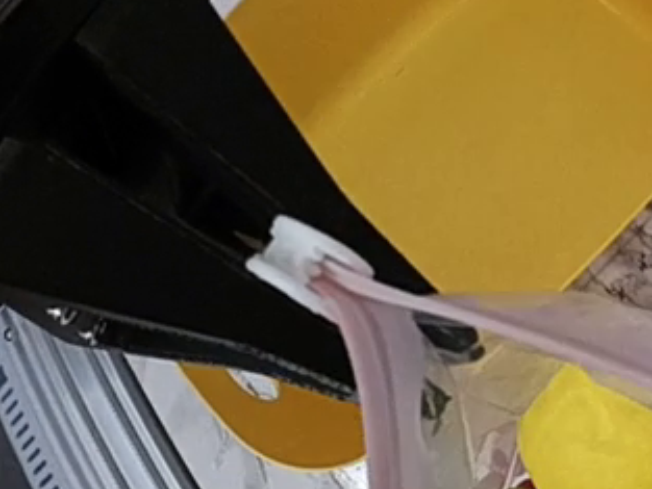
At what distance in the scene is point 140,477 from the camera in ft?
1.51

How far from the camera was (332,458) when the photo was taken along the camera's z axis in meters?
0.30

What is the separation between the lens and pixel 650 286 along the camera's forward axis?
0.35 metres

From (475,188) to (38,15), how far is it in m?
0.33

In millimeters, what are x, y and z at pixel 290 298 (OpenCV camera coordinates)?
(-5, 8, 101)

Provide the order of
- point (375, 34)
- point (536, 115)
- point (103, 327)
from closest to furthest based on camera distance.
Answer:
point (103, 327)
point (536, 115)
point (375, 34)

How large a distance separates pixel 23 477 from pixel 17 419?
45 mm

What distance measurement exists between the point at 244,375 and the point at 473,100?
202 millimetres

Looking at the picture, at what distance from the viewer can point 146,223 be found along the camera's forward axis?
0.311 feet

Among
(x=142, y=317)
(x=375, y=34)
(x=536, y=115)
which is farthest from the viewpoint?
(x=375, y=34)

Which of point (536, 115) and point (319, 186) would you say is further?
point (536, 115)

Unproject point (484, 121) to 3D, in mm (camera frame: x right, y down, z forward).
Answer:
(90, -70, 400)

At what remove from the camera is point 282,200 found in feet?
0.34

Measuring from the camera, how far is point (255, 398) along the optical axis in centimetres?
34.0

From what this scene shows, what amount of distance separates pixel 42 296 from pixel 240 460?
363 millimetres

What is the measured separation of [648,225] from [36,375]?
0.44 m

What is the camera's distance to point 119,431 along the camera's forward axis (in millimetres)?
475

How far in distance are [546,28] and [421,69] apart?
7.9 centimetres

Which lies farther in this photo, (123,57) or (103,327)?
(103,327)

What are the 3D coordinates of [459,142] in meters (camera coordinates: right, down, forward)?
(0.076, -0.058, 0.404)

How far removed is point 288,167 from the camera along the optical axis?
0.340 feet

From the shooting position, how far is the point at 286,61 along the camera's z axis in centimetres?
39.6
